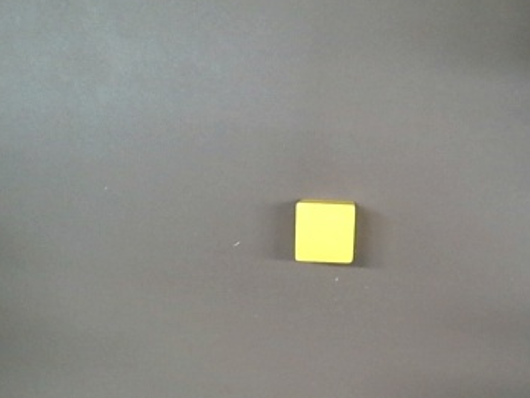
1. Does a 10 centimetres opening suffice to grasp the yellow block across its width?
yes
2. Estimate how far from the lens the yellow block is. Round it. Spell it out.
fifty centimetres
